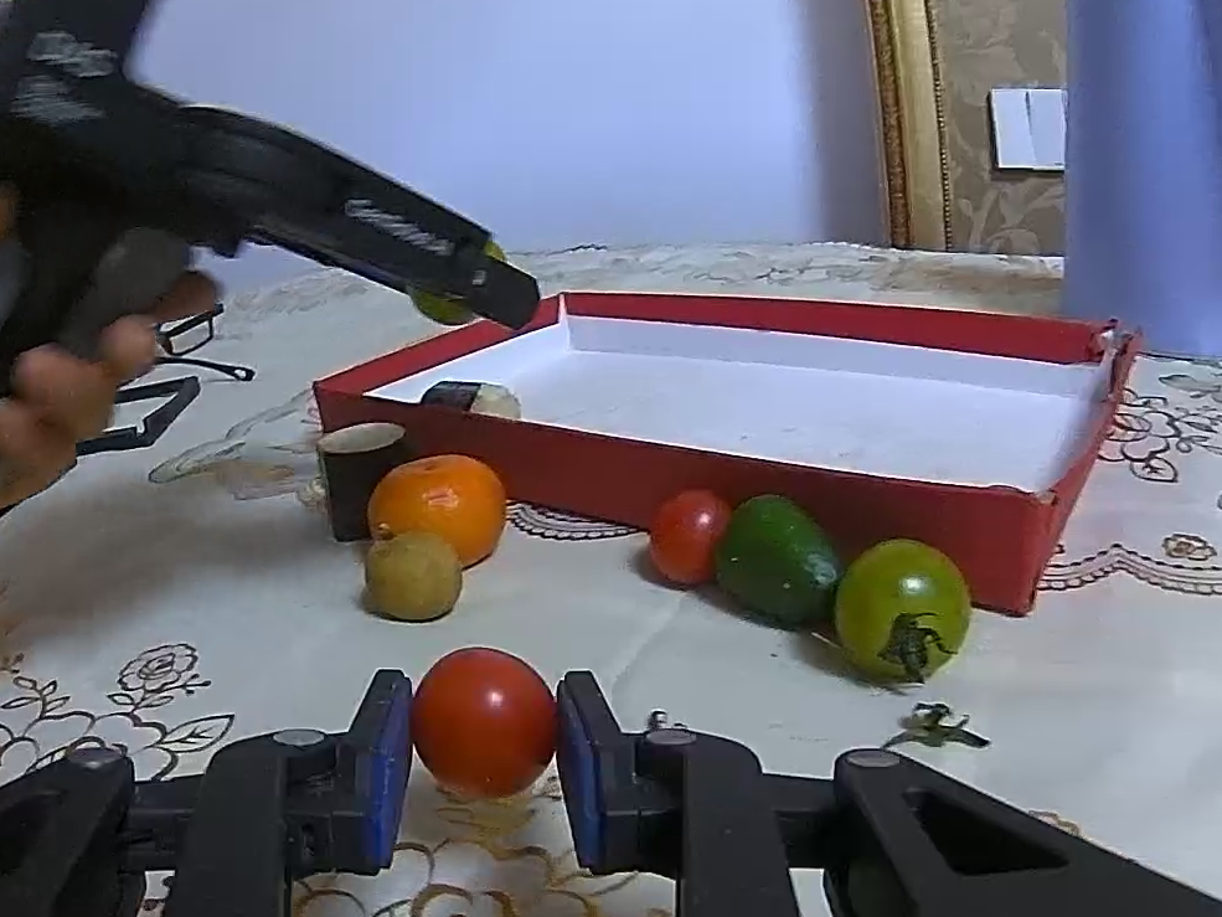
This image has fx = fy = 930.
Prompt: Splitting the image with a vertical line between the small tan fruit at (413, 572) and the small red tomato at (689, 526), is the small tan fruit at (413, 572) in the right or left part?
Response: left

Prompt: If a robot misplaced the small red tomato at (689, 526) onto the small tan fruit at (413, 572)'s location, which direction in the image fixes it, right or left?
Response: right

